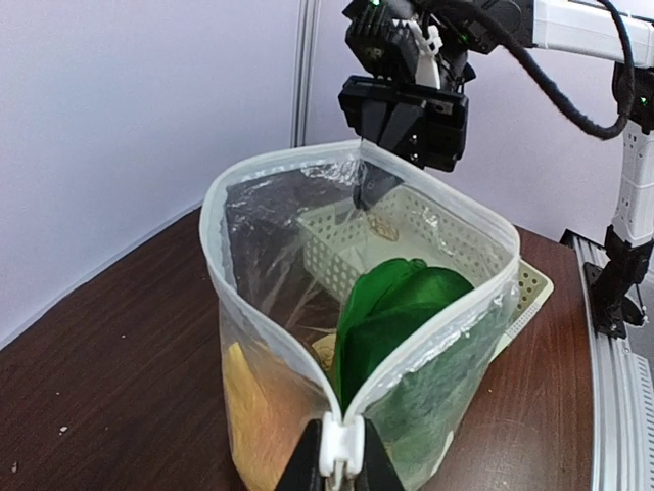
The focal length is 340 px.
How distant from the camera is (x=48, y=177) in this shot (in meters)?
0.337

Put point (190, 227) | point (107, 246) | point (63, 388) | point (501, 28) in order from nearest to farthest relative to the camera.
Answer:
1. point (501, 28)
2. point (63, 388)
3. point (107, 246)
4. point (190, 227)

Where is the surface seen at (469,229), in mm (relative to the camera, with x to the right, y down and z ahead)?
(74, -15, 180)

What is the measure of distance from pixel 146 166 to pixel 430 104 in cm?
45.9

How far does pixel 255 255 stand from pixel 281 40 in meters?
0.646

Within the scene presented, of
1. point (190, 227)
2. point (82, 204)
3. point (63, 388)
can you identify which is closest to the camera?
point (63, 388)

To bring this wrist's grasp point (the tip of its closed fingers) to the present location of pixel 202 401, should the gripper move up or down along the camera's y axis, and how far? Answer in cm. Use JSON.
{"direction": "down", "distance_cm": 9.6}

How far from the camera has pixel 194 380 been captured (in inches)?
13.06

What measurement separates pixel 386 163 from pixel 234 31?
1.746 feet

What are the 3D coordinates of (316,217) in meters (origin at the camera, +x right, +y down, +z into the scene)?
(-0.013, -0.027, 0.234)

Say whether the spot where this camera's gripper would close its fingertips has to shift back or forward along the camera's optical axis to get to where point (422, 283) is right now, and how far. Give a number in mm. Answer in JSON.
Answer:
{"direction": "forward", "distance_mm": 69}

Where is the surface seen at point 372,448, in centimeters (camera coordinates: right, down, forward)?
(0.9, 4.6, 7.4)

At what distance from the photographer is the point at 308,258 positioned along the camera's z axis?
0.250 m

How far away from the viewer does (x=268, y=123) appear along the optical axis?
2.419 feet

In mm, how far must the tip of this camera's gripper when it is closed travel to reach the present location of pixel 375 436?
17

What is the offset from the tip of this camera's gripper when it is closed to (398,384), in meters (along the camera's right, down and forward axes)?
(0.018, -0.013, 0.007)

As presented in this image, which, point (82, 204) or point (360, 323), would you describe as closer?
point (360, 323)

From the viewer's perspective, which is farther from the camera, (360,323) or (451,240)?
(451,240)

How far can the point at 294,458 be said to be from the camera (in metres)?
0.070

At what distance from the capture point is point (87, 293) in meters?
0.402

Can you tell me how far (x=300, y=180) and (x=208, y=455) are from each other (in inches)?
10.16

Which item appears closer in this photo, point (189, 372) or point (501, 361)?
point (189, 372)

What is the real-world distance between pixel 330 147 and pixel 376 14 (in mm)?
89

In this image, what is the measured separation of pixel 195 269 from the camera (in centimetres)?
46.8

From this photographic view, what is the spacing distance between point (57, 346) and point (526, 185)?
2.920 ft

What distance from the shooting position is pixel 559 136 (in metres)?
0.585

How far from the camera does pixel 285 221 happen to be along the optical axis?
0.226 metres
